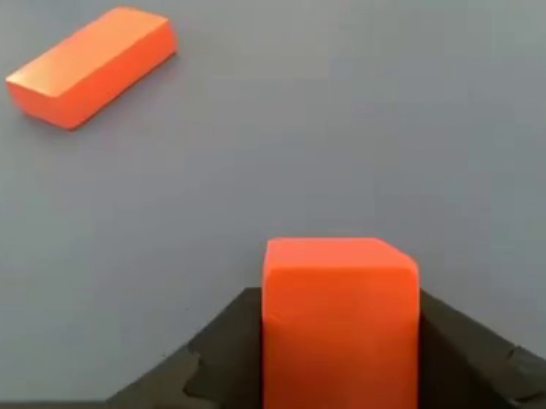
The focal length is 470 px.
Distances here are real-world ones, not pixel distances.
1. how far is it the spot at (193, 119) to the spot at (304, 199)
Roughly 0.050 metres
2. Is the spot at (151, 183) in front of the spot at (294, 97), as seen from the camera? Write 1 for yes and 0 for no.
1
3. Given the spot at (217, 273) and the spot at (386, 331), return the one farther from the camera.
The spot at (217, 273)
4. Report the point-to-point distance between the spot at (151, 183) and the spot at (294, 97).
Roughly 0.056 metres
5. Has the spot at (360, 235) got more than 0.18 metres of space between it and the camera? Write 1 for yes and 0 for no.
0
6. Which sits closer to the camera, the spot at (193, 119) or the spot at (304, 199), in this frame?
The spot at (304, 199)
